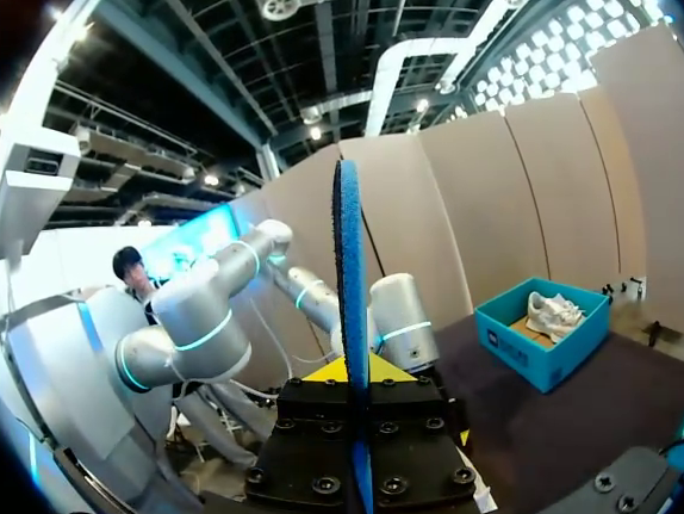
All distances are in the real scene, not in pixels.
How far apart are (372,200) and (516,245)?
4.199 feet

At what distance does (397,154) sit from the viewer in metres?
1.765

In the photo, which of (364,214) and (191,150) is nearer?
(364,214)

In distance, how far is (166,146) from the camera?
156.60 inches

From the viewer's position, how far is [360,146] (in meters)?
1.659

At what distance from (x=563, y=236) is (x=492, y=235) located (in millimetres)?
667

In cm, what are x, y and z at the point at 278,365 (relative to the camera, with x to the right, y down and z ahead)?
(-62.0, 102.1, 217.5)

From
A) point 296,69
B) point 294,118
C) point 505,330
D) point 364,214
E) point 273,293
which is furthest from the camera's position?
point 294,118

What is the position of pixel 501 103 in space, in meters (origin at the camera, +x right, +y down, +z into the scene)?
(3.300, -3.337, 3.800)

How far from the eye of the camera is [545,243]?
1.617 meters

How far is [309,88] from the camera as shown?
464.2 centimetres

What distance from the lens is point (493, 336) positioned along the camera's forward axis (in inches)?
25.12

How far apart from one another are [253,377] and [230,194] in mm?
5607

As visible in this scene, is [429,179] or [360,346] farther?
[429,179]

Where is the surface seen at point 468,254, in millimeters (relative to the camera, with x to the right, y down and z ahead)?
(1069, -24, 1930)

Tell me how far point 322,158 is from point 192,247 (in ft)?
4.214

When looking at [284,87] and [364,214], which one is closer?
[364,214]

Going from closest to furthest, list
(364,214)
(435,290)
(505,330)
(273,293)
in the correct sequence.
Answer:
(505,330) < (364,214) < (435,290) < (273,293)

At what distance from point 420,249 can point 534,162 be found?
1245 mm

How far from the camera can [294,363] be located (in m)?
2.168

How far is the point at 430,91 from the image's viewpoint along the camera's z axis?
189.16 inches

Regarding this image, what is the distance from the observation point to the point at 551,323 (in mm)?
550

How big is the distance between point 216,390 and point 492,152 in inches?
107.40
